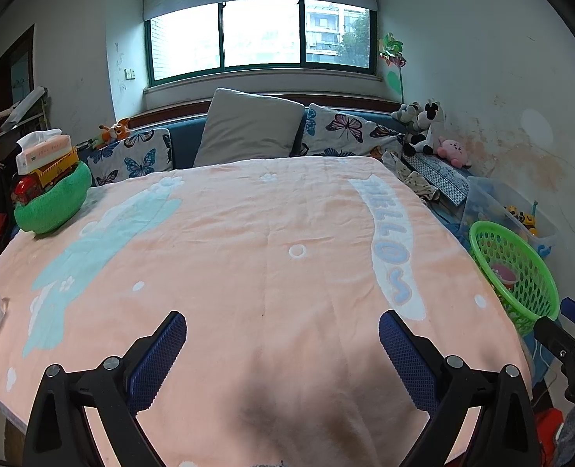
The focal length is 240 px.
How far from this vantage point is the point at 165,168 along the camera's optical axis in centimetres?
118.2

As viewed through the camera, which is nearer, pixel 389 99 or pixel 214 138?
pixel 214 138

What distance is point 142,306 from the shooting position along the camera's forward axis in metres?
0.251

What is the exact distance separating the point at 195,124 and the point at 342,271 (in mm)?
1246

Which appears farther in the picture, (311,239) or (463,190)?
(463,190)

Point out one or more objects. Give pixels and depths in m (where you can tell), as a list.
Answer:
- green bowl-shaped cushion (53,204)
- pink blanket (265,253): 0.330 m
- basket (515,268)

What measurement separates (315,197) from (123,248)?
0.369 metres

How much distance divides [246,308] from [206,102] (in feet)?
5.181

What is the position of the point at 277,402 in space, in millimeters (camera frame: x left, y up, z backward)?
(8, -146, -171)

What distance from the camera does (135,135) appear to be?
1081 millimetres

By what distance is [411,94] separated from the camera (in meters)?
1.317

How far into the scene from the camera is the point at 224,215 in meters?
0.414

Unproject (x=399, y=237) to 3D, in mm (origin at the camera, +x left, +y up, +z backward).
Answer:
(-184, -4, -363)

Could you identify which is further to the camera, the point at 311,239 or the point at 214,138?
the point at 214,138

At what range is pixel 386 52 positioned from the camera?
111.1 cm

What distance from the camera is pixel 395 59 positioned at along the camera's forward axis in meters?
1.124

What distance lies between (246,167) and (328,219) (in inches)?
11.83

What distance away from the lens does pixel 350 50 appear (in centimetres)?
166.5
